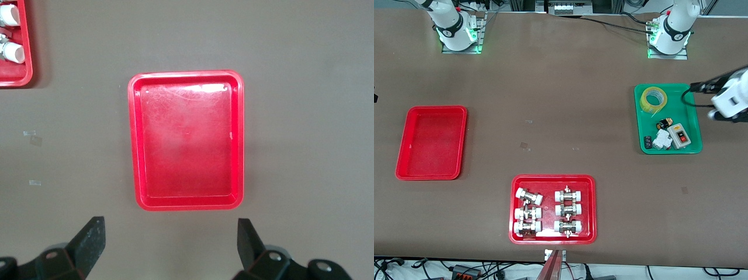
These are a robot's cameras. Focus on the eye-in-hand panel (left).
Q: How far must I translate sideways so my jaws align with the glossy red tray near <186, 93>?
A: Something like 0.010 m to the right.
Q: How far away along the pointing direction is the glossy red tray near <186, 93> from the gripper fingertips?
A: 0.400 m or so.
Q: Per the end effector's camera, does it need to go up or down to point at the glossy red tray near <186, 93>?
A: Up, in the camera frame.
